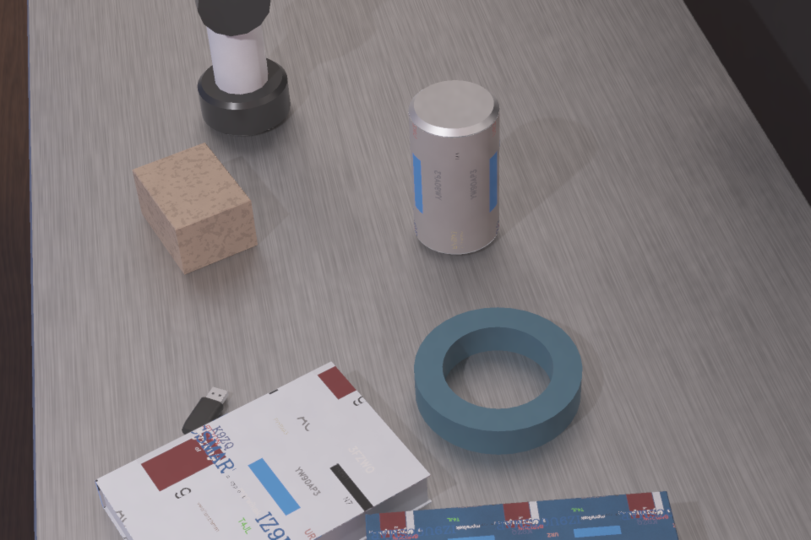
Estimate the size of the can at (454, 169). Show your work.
Actual span ≈ 13.3 cm
Edge pixels: (454, 80), (454, 254)
Apparent span = 254 - 80 = 174 px
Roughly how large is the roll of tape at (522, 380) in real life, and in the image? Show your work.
Actual span ≈ 11.3 cm
Edge pixels: (415, 380), (581, 380)
Apparent span = 581 - 415 = 166 px
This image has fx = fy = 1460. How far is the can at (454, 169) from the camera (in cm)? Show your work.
Depth = focal length × actual span / apparent span = 1460 × 13.3 / 174 = 111.6 cm
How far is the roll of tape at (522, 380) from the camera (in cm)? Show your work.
Depth = focal length × actual span / apparent span = 1460 × 11.3 / 166 = 99.4 cm
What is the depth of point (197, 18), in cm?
136.7
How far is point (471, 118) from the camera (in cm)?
104.0
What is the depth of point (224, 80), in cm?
121.4
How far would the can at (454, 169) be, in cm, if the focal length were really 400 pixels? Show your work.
Depth = focal length × actual span / apparent span = 400 × 13.3 / 174 = 30.6 cm
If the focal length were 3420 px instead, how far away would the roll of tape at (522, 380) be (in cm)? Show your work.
Depth = focal length × actual span / apparent span = 3420 × 11.3 / 166 = 232.8 cm
